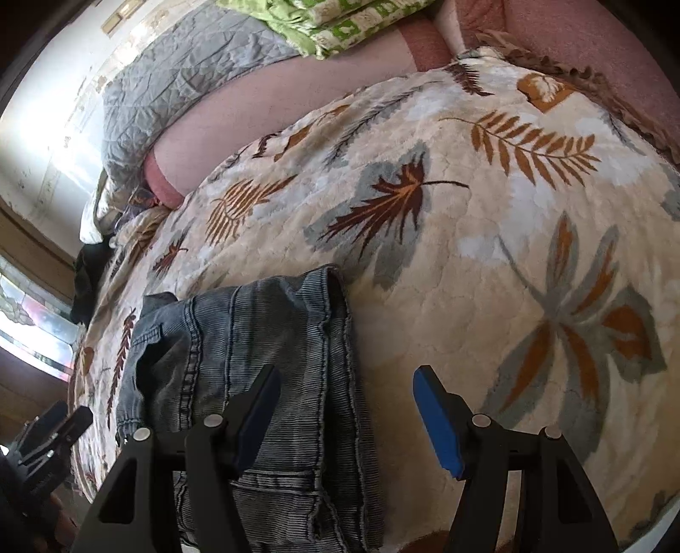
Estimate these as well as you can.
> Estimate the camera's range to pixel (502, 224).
15.6 cm
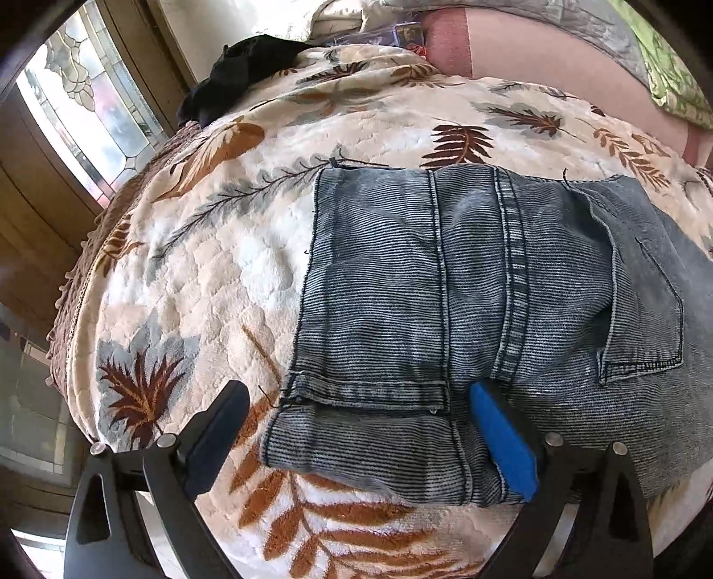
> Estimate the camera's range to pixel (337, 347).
11.1 cm
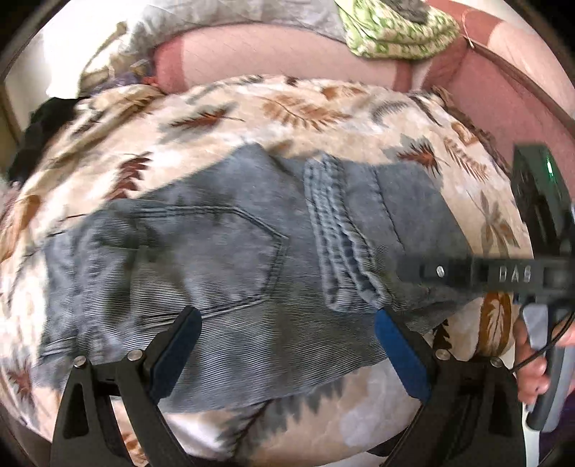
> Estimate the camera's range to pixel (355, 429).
12.8 cm
